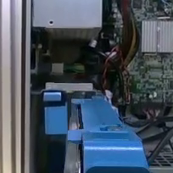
[INFO] the square silver heatsink at 158,37 depth beyond the point at 97,152: 34.4 cm
[INFO] the point at 81,20 depth beyond the disk at 109,160: 20.1 cm
[INFO] the point at 148,87 depth beyond the point at 34,85: 13.0 cm
[INFO] distance between the square silver heatsink at 158,37 and the disk at 109,160: 36.8 cm
[INFO] the point at 115,28 depth estimate: 44.6 cm
[INFO] camera-to-point at 128,76 distance: 45.1 cm
[INFO] the point at 170,52 camera depth: 44.9 cm
